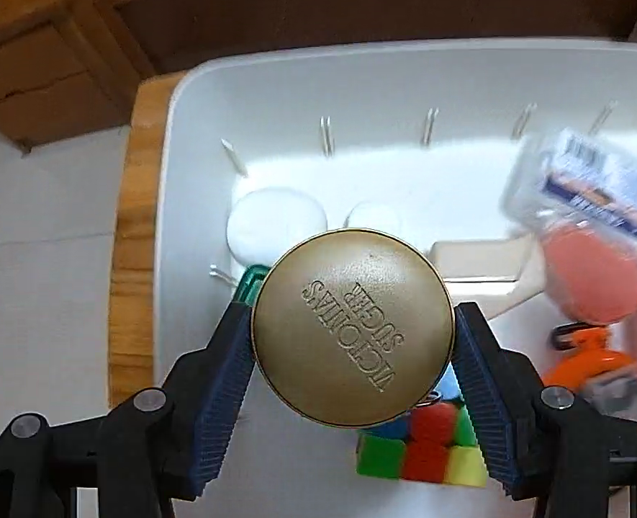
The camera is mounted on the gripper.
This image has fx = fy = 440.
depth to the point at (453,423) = 160 millimeters
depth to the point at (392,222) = 228 millimeters
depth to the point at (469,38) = 964 millimeters
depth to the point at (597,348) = 186 millimeters
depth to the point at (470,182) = 237 millimeters
